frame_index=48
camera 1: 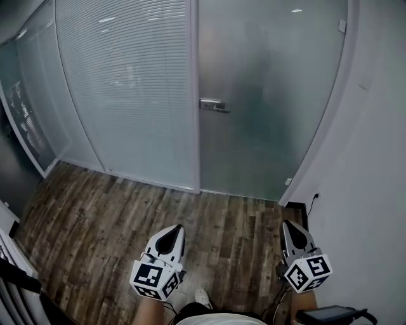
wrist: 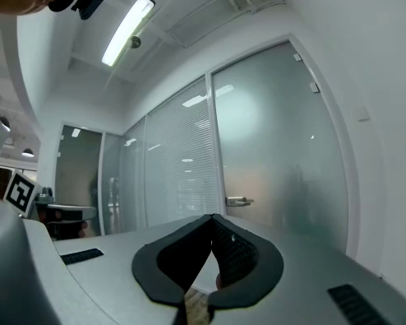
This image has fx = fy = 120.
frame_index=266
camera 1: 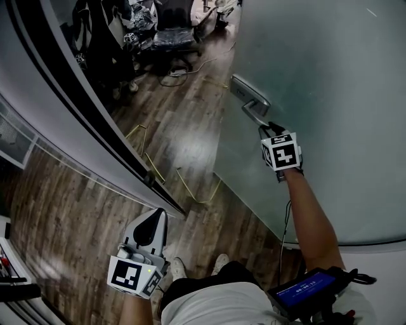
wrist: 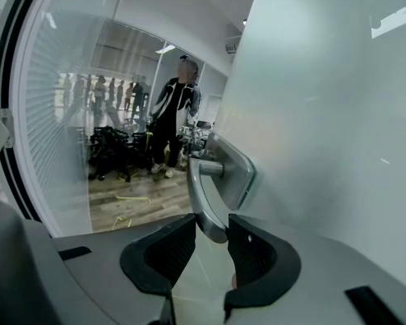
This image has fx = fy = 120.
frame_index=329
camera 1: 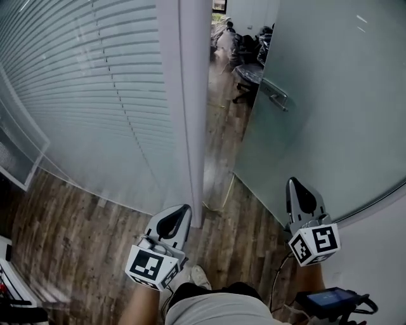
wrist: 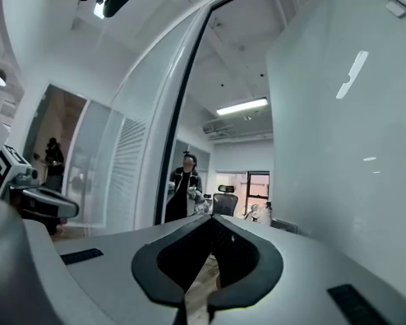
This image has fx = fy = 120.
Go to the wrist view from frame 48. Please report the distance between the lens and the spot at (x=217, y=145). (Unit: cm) 101.2 centimeters
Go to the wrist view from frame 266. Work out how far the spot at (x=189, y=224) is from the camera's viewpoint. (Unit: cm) 9.3 centimeters
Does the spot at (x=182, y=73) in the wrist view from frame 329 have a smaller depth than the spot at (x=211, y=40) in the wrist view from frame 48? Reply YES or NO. YES
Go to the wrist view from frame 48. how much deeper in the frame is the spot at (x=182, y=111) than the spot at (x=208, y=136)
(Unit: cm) 24.4 centimeters
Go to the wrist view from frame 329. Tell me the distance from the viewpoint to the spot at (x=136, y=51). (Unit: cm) 198.9 centimeters
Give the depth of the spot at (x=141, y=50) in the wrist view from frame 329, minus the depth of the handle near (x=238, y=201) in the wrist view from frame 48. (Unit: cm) 109.8 centimeters
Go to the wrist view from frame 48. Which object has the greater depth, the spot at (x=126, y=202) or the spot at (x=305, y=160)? the spot at (x=126, y=202)
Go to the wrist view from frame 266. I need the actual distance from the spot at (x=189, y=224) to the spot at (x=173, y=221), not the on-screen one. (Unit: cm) 1.5 centimeters
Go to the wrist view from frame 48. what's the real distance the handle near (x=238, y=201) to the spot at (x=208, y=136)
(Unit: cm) 59.0 centimeters
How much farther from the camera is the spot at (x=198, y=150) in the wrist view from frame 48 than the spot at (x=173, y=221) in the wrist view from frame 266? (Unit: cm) 103.9 centimeters
